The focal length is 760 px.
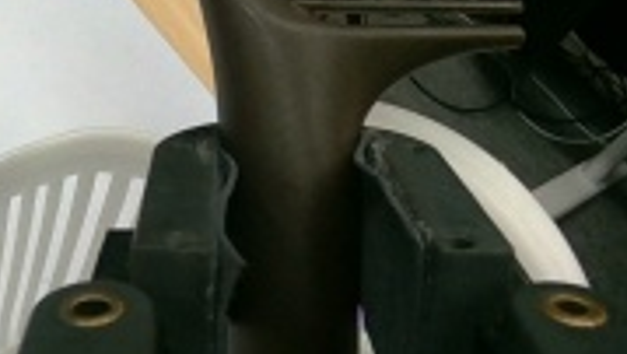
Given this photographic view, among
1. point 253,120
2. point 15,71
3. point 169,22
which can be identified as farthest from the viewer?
point 169,22

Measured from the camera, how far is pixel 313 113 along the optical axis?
84 millimetres

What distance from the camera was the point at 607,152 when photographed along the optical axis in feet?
5.10

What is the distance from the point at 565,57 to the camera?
72.96 inches

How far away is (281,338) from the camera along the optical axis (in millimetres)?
88

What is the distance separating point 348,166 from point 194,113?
241 millimetres

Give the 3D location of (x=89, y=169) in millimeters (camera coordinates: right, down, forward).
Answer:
(-51, -2, 167)

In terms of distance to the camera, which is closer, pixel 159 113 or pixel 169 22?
pixel 159 113

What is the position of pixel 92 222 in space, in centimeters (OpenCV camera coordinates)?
(-5.3, 1.1, 17.9)

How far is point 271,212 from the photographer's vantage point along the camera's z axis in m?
0.09

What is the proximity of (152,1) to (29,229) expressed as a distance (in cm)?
22.3

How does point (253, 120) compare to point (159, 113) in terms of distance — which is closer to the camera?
point (253, 120)

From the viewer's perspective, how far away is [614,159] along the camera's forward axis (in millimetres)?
1542

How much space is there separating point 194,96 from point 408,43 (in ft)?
0.82

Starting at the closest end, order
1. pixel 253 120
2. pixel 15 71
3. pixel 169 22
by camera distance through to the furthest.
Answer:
pixel 253 120, pixel 15 71, pixel 169 22

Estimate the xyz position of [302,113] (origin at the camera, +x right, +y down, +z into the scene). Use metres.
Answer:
(-0.001, -0.007, 0.084)

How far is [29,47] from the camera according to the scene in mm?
303

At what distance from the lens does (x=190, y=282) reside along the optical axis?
68mm

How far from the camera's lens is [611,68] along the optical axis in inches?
69.75

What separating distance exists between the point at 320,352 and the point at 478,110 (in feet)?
5.31

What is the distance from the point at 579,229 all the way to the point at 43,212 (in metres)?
1.45

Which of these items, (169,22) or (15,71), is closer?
(15,71)
